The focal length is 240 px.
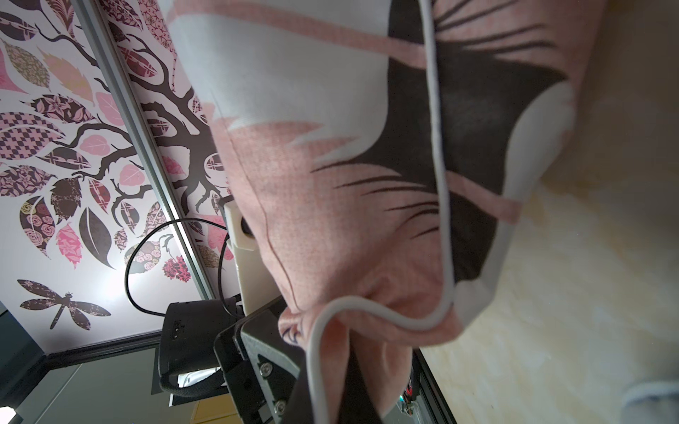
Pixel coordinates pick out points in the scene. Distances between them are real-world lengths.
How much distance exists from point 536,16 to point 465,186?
1.68 inches

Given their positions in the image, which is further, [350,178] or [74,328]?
[74,328]

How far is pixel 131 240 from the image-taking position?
0.585 meters

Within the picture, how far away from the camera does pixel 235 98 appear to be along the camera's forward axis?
2.74 inches

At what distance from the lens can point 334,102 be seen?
70 millimetres

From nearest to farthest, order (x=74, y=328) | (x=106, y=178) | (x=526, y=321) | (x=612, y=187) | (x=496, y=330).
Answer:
1. (x=612, y=187)
2. (x=526, y=321)
3. (x=496, y=330)
4. (x=106, y=178)
5. (x=74, y=328)

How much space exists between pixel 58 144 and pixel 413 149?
734mm

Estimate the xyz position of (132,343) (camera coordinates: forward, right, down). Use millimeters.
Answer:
(674, -573, 359)

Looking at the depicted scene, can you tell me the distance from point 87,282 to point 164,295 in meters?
0.176

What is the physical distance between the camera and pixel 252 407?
6.08 inches

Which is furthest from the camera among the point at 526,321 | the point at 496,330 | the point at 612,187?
the point at 496,330

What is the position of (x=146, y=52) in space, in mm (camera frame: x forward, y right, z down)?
(466, -369, -285)

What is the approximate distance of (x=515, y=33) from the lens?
61 millimetres

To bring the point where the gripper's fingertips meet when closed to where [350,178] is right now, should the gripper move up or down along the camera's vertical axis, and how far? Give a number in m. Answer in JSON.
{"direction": "up", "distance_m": 0.059}

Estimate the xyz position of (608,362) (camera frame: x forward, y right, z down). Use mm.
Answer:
(93, 107, 57)

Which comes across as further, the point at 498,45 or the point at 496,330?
the point at 496,330

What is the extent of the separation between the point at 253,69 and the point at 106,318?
89.5 cm

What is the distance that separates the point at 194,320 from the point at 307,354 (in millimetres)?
189

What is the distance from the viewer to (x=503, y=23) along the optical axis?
61 millimetres

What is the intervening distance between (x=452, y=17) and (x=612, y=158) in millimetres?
74

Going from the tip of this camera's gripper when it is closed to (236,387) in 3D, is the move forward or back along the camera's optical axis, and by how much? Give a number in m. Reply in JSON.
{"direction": "forward", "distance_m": 0.059}

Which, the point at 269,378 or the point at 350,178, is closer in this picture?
the point at 350,178

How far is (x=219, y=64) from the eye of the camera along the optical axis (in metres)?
0.067

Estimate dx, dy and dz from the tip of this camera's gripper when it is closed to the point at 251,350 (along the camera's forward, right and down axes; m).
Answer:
(0.047, -0.050, 0.029)

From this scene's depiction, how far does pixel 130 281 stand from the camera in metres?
0.623

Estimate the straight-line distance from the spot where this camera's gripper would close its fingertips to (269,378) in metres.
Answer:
0.070

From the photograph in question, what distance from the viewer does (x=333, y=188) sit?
0.240 ft
